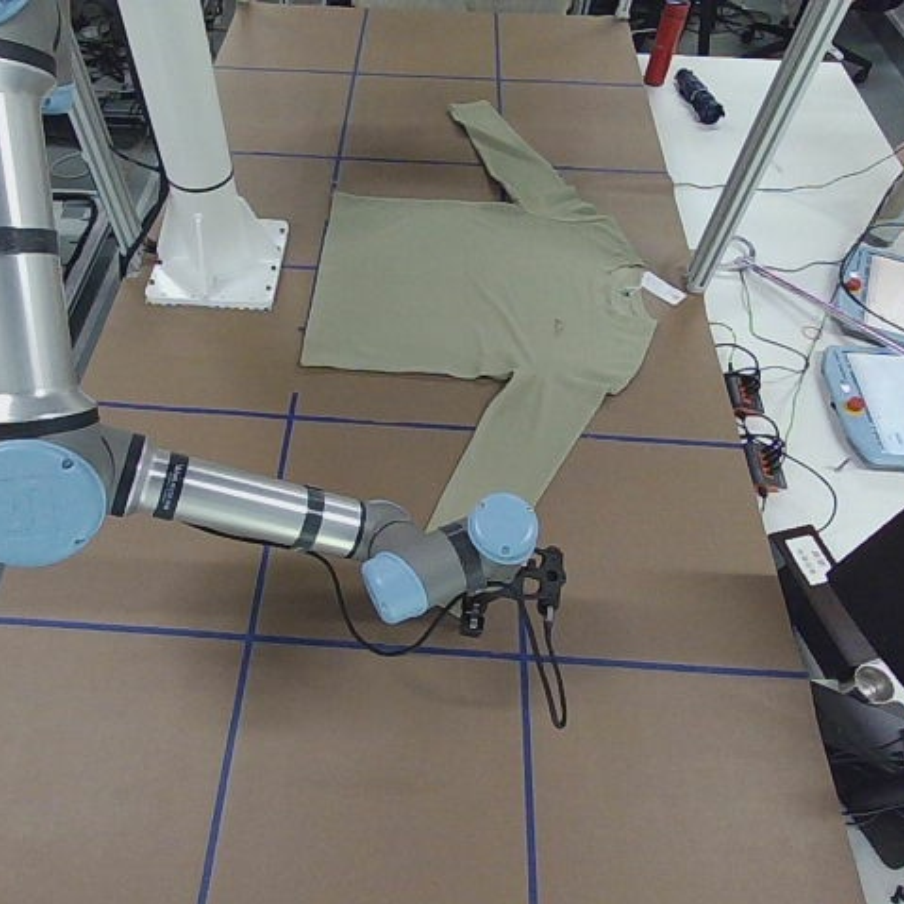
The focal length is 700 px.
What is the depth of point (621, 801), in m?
0.897
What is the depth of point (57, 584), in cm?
106.5
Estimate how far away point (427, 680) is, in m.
0.987
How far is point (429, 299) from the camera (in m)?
1.423
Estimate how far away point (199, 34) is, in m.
1.079
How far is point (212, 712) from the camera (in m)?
0.962
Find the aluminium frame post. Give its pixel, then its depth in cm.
(816, 31), 102.2 cm
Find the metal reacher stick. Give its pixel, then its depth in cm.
(857, 321), 150.1 cm
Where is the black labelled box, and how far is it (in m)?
(835, 650), 1.065 m
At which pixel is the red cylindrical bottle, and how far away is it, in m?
(670, 29), 1.977 m
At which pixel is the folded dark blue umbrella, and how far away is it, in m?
(691, 89), 2.039 m
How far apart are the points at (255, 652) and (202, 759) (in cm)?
15.4
